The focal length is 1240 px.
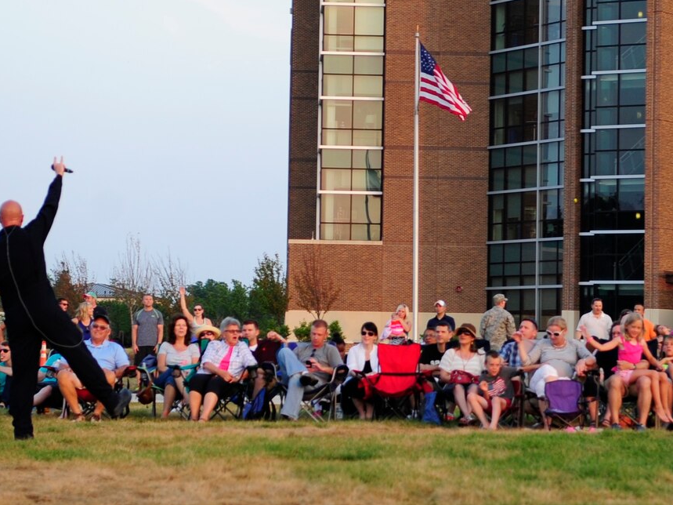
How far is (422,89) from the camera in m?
30.9

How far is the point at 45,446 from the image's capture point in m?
11.2

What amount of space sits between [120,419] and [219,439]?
3.22 metres

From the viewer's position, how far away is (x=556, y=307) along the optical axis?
52.7 meters

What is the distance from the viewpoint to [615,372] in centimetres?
1467

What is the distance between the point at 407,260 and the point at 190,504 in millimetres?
46858

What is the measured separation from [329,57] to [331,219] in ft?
23.2

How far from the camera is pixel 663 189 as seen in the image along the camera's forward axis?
48.1 meters

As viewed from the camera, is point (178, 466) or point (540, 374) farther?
point (540, 374)

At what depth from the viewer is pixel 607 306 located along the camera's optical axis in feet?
161

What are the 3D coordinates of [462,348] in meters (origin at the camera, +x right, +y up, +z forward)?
(1.57, -1.19, 15.36)

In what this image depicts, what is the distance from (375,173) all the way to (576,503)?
4647 centimetres

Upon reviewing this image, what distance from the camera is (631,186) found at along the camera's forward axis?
159 feet

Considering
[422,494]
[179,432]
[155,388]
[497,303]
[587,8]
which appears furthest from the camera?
[587,8]

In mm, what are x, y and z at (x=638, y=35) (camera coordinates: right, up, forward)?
(11896, 8522, 48508)

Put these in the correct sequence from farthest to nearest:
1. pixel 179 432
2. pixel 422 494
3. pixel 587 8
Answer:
pixel 587 8 > pixel 179 432 > pixel 422 494

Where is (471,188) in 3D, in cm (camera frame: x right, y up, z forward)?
(605, 287, 5541)

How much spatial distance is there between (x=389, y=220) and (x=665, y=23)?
14378 millimetres

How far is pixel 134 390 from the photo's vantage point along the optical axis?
2368 centimetres

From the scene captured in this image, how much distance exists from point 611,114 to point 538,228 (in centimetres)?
681

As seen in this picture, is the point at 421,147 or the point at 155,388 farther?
the point at 421,147

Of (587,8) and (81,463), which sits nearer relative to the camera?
(81,463)

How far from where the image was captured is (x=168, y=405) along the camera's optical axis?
15.8 metres
